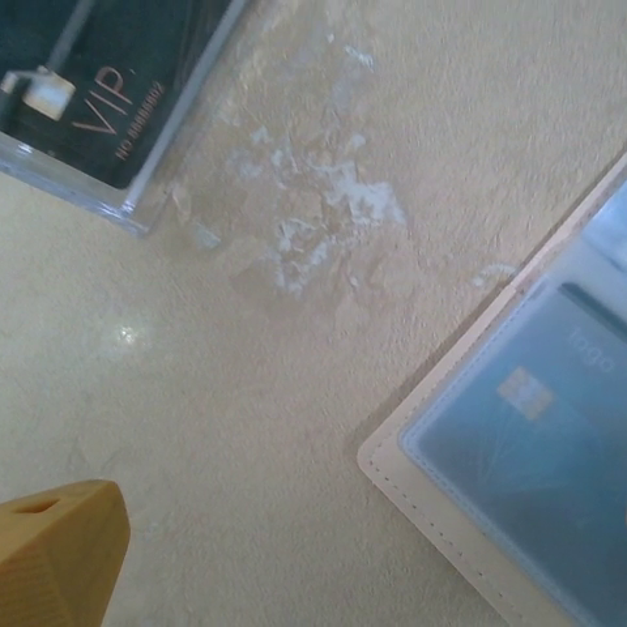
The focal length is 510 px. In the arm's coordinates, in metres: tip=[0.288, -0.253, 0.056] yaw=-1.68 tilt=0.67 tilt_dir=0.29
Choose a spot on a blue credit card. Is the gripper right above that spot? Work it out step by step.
Blue credit card: at (540, 434)
Where the gripper would land: (414, 467)
Offset right in the picture ≈ 0.030 m
Offset up in the picture ≈ 0.009 m
Picture right, in the arm's axes = (cos(yaw), sin(yaw)) = (cos(-1.68), sin(-1.68)) = (-0.109, -0.994)
Picture up, in the arm's axes = (-sin(yaw), cos(yaw)) = (0.994, -0.109)
Move = offset right × picture right + offset up × picture up = 0.030 × (-0.109, -0.994) + 0.009 × (0.994, -0.109) = (0.006, -0.031) m
New position = tip + move = (0.288, -0.253) + (0.006, -0.031) = (0.294, -0.284) m
Distance to move = √(0.006² + (-0.031)²) = 0.032 m
Lined up (within 0.02 m)? 0.032 ≥ 0.02, so no
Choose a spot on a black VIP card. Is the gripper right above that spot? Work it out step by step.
Black VIP card: at (81, 79)
Where the gripper would land: (414, 467)
Offset right in the picture ≈ -0.085 m
Offset up in the picture ≈ 0.102 m
Picture right, in the arm's axes = (cos(yaw), sin(yaw)) = (cos(-1.68), sin(-1.68)) = (-0.109, -0.994)
Picture up, in the arm's axes = (-sin(yaw), cos(yaw)) = (0.994, -0.109)
Move = offset right × picture right + offset up × picture up = -0.085 × (-0.109, -0.994) + 0.102 × (0.994, -0.109) = (0.111, 0.073) m
New position = tip + move = (0.288, -0.253) + (0.111, 0.073) = (0.399, -0.180) m
Distance to move = √(0.111² + 0.073²) = 0.133 m
Lined up (within 0.02 m)? 0.133 ≥ 0.02, so no
